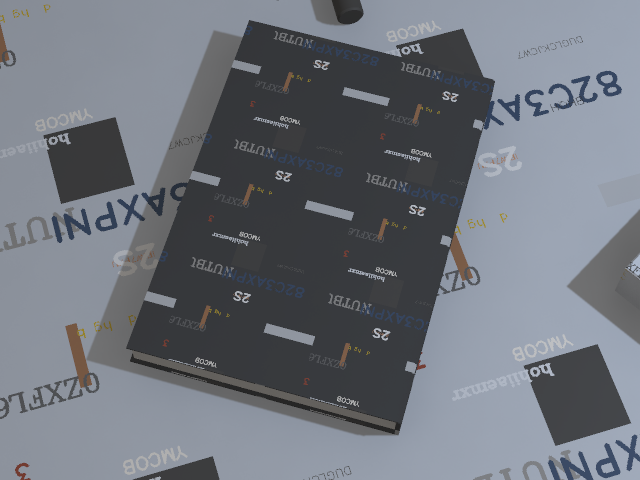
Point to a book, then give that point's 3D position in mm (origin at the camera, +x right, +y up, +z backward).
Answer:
(315, 227), at (-2, 6, -707)

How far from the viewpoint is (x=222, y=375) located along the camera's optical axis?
26.74 inches

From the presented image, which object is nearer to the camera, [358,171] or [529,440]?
[529,440]

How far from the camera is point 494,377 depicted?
69.1 cm

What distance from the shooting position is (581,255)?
72.0cm

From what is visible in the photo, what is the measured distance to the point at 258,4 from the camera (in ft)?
2.58

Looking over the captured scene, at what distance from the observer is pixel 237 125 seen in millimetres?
732

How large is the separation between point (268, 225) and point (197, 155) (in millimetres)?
65

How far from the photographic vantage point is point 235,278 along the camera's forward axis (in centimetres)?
69.4

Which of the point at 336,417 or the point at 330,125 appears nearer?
the point at 336,417

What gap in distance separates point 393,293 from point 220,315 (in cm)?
8.3

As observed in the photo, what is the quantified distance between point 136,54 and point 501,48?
19.6 cm

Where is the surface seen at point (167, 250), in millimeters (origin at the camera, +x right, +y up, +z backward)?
(-74, -5, -700)

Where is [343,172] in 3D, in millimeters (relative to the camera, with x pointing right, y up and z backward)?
(12, 34, -721)

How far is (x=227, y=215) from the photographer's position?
70.9 centimetres

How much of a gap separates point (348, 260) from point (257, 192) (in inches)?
2.29

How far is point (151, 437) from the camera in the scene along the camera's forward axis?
67.6 centimetres

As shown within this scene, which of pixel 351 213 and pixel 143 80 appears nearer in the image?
pixel 351 213
